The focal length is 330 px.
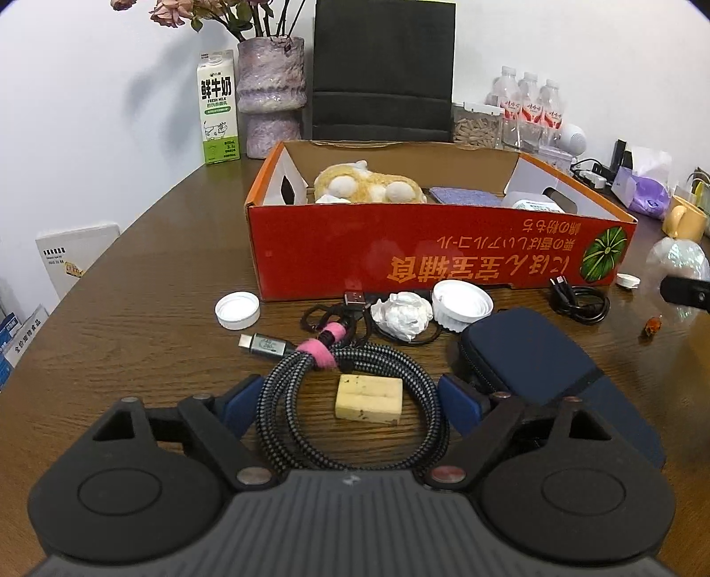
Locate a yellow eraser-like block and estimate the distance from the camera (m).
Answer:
(369,397), 0.153 m

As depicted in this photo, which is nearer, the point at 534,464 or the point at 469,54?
the point at 534,464

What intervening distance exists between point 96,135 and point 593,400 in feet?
3.35

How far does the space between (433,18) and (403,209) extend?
508mm

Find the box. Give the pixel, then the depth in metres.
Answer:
[444,258], 0.216 metres

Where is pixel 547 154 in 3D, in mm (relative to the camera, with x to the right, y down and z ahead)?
(403, -295, 552)

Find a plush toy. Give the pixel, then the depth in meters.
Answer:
(368, 184), 0.288 meters

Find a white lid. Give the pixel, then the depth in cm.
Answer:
(462, 304), 20.2 cm

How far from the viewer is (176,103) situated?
22.86 inches

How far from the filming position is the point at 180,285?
24.6 centimetres

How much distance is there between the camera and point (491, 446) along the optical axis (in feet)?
0.23

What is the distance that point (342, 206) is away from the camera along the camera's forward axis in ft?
0.61

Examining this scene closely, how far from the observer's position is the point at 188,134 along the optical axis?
0.63m

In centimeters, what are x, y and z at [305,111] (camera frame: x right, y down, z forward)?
(-9.5, -38.0, 59.9)

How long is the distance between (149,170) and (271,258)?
71.1 centimetres

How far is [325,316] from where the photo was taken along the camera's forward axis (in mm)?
208

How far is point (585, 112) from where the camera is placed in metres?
0.59

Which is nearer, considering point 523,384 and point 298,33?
point 523,384

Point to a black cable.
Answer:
(577, 300)

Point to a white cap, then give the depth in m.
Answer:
(238, 309), 0.208 m

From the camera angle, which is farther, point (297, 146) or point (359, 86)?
point (359, 86)

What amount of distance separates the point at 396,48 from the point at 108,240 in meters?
0.88

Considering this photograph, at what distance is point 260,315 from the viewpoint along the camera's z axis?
21.6 cm
